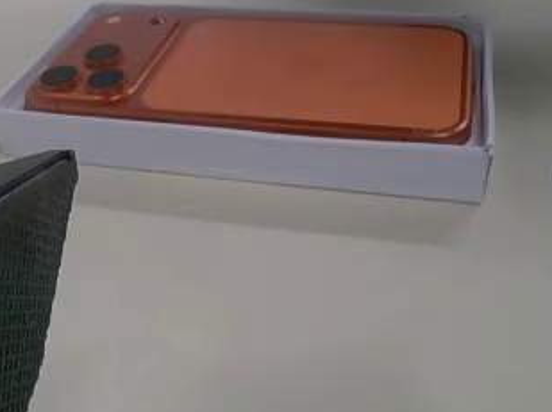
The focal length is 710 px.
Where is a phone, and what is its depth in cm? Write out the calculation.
Pixel: (258, 72)
Opposite edges: (55, 58), (473, 86)
Apparent size = sqrt((473 - 55)^2 + (86 - 58)^2) = 419 px
True size ≈ 15.6 cm
Depth = focal length * true size / apparent size = 710 * 15.6 / 419 = 26.4 cm
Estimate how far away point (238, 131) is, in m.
0.230
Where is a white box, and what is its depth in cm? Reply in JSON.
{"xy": [413, 170], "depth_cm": 21.8}
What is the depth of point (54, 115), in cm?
24.6
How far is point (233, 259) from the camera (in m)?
0.207
